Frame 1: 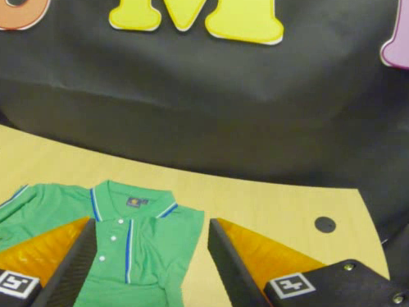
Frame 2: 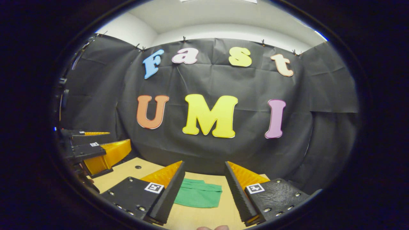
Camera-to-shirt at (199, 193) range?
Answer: 29.3cm
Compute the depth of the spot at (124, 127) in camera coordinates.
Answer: 43.9cm
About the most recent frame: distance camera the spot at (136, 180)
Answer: 6.1cm
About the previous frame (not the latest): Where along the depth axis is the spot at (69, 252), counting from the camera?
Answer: 10.5cm
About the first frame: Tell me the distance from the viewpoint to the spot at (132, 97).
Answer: 50.6cm
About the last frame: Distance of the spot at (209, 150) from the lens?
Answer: 43.4cm
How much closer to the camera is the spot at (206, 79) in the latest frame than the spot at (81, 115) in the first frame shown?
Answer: 10.9cm
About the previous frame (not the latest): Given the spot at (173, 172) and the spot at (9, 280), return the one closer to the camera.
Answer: the spot at (9, 280)
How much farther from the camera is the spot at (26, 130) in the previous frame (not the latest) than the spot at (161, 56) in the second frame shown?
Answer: 16.1cm
